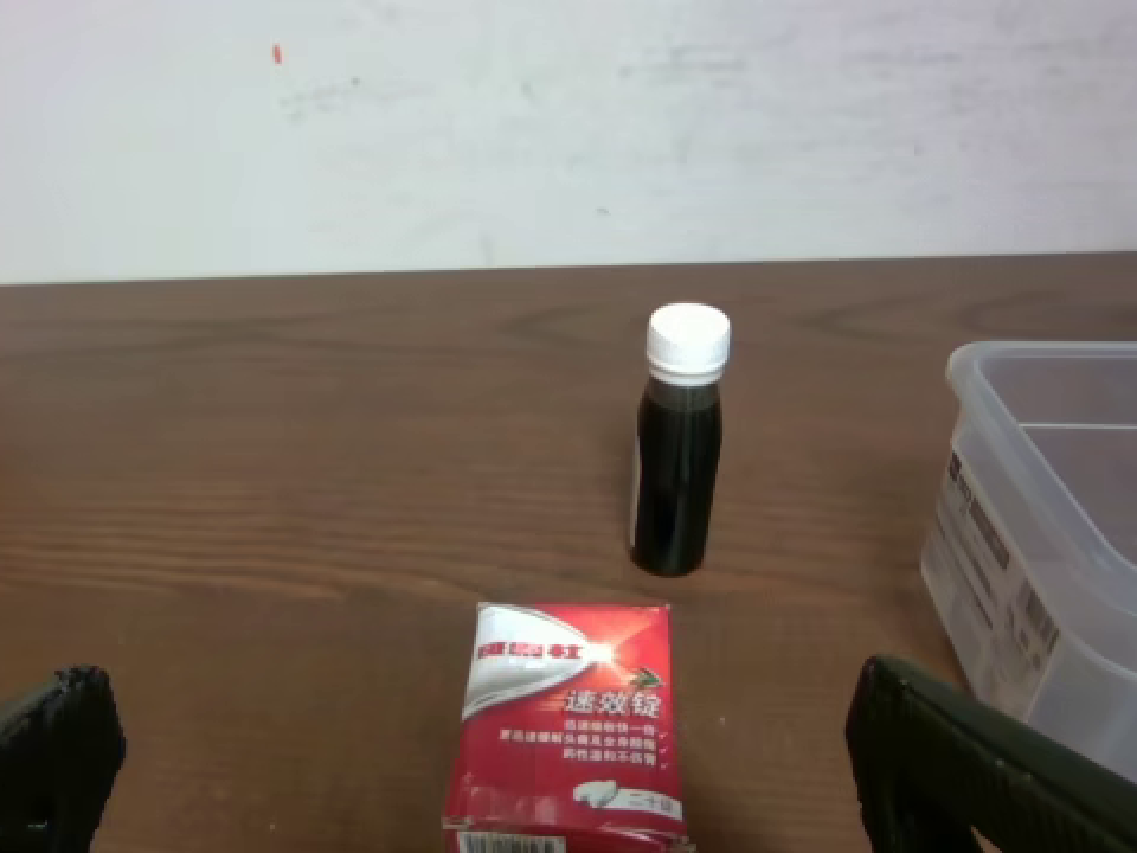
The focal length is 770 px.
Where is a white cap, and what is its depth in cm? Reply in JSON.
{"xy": [688, 328], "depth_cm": 28.0}
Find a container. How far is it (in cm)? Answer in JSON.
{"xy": [1071, 536], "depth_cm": 19.8}
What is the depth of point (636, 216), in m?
0.576
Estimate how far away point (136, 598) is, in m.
0.344
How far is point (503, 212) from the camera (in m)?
0.583
